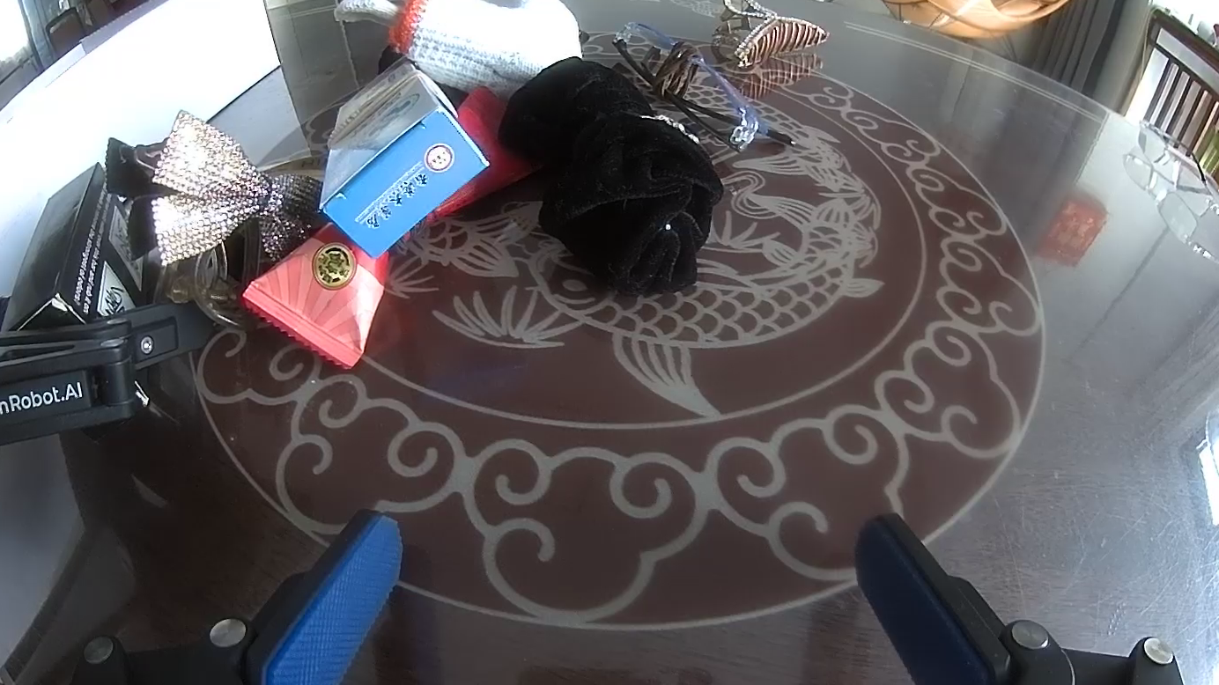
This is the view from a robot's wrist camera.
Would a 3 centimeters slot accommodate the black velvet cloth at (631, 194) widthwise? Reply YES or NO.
NO.

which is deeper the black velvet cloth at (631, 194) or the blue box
The black velvet cloth.

